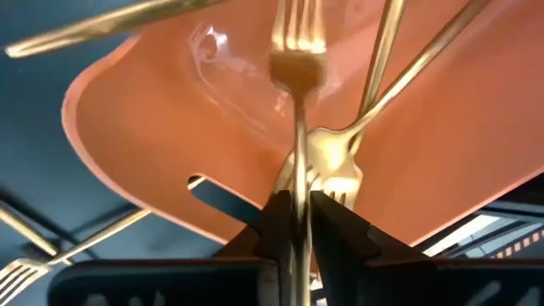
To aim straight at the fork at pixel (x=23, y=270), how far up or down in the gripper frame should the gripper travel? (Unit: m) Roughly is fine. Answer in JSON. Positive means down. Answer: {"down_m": 0.11}
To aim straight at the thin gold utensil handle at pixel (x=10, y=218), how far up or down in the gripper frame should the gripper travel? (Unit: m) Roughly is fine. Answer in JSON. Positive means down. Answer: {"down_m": 0.05}
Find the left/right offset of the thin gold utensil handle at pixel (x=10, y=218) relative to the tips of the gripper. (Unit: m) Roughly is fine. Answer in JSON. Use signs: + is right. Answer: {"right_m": -0.20}
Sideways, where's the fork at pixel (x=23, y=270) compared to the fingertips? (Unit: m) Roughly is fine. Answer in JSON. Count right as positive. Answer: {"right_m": -0.22}
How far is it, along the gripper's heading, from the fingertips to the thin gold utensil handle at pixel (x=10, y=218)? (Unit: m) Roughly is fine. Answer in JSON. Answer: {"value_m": 0.07}
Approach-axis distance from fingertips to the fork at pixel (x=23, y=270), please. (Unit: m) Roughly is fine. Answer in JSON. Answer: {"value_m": 0.09}
